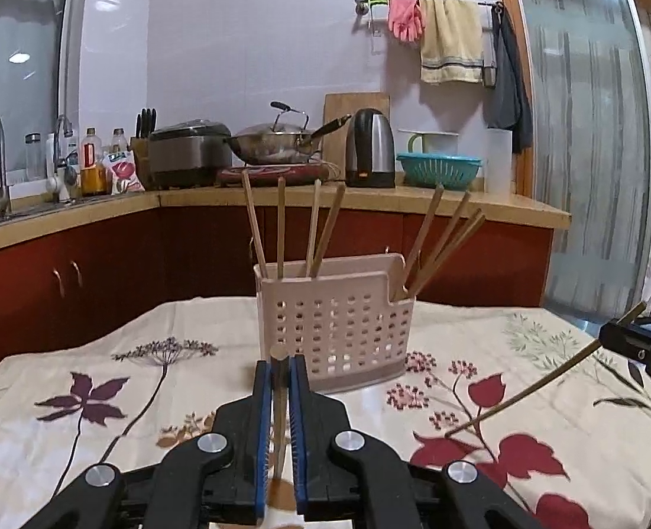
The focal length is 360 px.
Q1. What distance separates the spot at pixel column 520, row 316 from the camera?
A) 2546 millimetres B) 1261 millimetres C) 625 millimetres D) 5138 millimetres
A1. C

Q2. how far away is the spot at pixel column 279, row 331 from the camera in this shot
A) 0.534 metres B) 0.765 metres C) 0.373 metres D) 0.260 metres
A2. C

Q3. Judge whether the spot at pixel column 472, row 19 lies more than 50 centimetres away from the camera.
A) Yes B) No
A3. A

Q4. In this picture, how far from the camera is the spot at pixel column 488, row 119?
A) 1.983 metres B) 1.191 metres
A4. B

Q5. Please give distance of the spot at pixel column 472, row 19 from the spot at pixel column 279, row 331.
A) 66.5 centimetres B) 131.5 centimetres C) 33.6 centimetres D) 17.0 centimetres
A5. B

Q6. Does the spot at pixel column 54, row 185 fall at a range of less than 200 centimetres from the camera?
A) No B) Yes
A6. B

